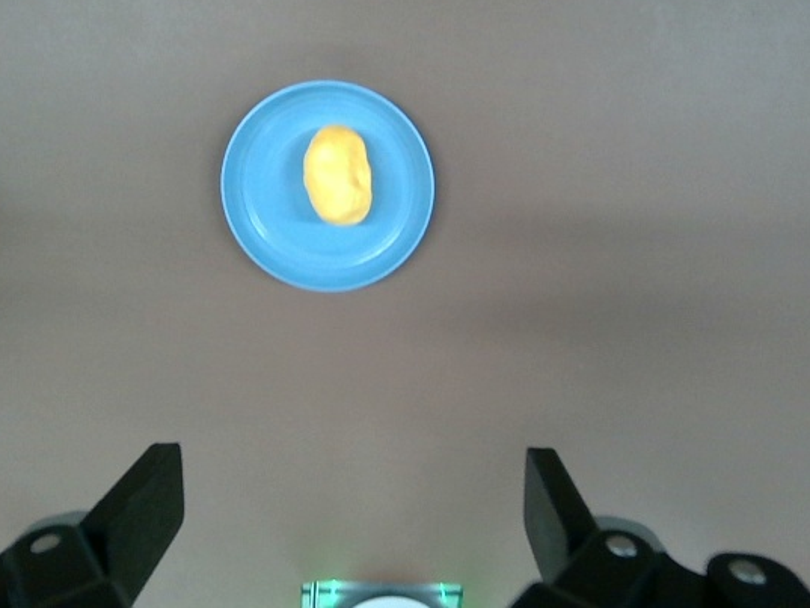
Q1. Say how far the plate near [258, 224] is from the potato near [337, 174].
A1. 11.0 cm.

Q2. Roughly how long would you say the potato is?
A2. 8.8 cm.

Q3. What's the depth of the potato in this frame?
A3. 50.4 cm.

